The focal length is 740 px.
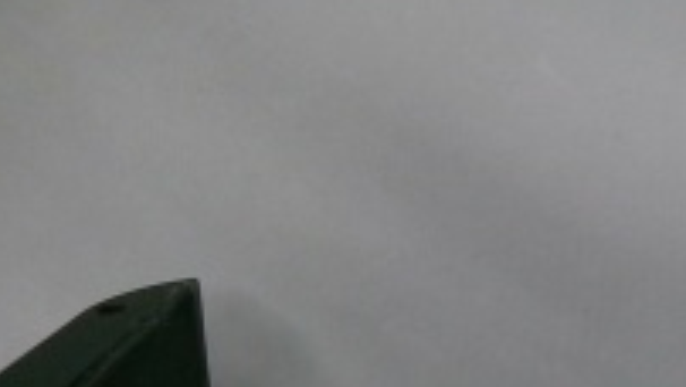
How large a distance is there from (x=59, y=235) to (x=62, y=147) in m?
0.016

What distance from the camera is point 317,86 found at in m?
0.128

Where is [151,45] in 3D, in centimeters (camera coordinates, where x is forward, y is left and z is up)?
(13.8, 3.2, 2.5)

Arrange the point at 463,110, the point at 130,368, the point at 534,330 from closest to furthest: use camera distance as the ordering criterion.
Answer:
the point at 130,368
the point at 534,330
the point at 463,110

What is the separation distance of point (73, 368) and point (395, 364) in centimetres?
4.6

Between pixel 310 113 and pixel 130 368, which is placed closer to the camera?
pixel 130 368

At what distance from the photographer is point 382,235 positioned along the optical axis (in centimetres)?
11.2

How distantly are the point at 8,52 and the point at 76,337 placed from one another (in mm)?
83

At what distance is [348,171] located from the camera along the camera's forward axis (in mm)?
118

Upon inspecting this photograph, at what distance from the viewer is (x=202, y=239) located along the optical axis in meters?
0.116

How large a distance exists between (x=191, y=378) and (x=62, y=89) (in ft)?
0.230

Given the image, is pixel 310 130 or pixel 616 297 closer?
pixel 616 297

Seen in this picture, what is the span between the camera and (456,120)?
0.394 ft

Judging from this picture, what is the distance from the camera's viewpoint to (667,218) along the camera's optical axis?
10.5cm

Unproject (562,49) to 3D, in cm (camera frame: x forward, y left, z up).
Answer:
(12.4, -3.8, 2.5)

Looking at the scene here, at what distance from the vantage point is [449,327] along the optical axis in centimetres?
10.2

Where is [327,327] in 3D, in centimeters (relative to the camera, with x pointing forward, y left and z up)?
(10.6, 0.2, -1.9)

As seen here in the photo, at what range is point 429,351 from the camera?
101 millimetres

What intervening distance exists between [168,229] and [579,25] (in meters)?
0.076

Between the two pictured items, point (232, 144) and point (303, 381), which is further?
point (232, 144)

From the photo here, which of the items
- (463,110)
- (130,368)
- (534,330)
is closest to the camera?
(130,368)

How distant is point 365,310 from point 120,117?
0.054 meters

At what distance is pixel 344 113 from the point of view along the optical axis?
0.407 ft
